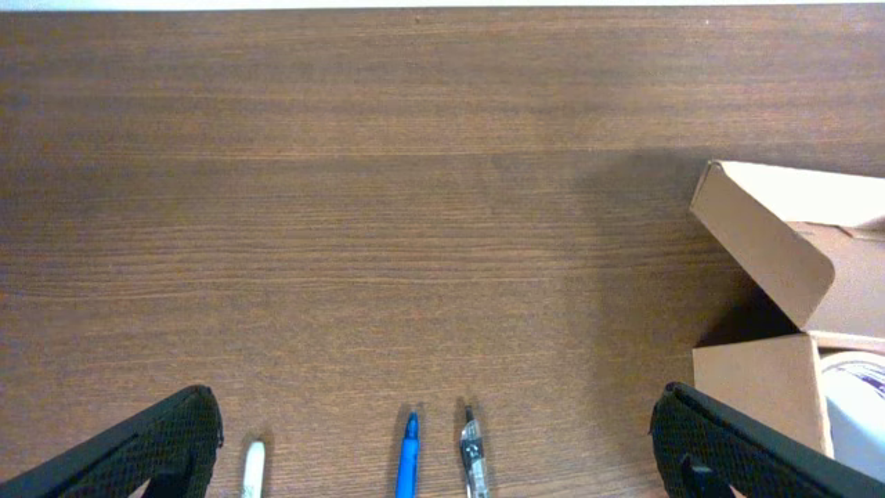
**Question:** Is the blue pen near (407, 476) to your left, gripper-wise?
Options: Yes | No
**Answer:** Yes

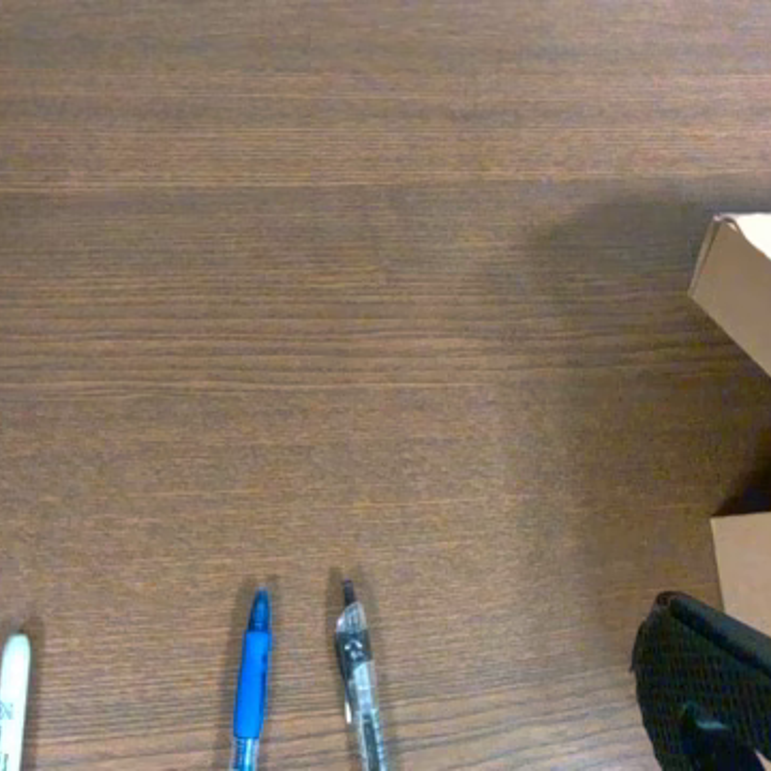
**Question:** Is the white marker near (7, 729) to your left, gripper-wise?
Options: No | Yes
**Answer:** Yes

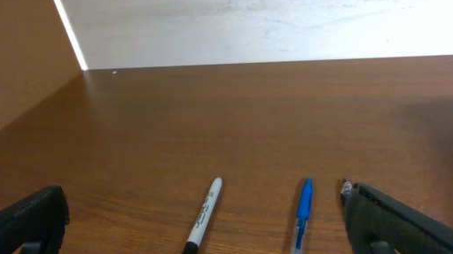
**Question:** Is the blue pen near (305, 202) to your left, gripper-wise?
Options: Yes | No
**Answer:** No

